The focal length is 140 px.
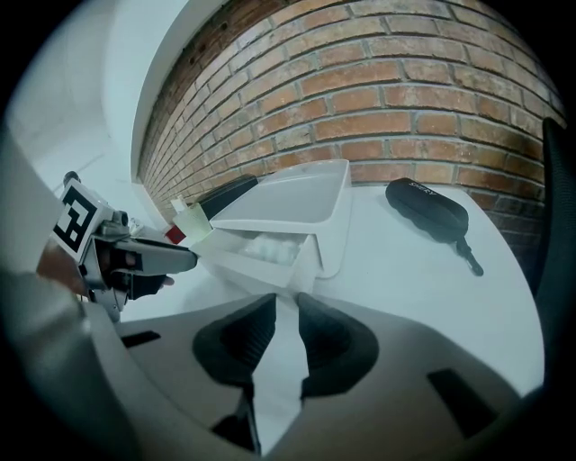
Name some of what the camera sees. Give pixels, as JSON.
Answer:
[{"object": "black zip case", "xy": [428, 208]}]

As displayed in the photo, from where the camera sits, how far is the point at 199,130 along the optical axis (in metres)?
0.44

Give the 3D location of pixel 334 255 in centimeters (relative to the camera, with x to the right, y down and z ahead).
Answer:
(4.9, 2.9, 13.8)

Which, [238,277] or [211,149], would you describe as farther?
[211,149]

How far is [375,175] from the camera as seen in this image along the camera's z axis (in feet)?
0.98

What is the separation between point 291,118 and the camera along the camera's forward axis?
0.982 ft

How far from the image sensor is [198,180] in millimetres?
657

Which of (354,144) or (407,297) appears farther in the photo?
(354,144)

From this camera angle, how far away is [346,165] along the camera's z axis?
0.792 ft

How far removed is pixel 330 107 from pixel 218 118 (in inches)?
15.30

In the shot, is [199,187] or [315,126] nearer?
[315,126]

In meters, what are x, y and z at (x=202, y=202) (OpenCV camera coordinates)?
(-0.232, -0.070, 0.329)

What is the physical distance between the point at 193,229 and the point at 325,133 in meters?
0.40

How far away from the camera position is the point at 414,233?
163 mm

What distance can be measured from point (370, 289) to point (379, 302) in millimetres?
18

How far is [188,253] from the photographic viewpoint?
15.0cm

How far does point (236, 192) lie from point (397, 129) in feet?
1.41

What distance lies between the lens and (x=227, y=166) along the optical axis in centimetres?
50.0
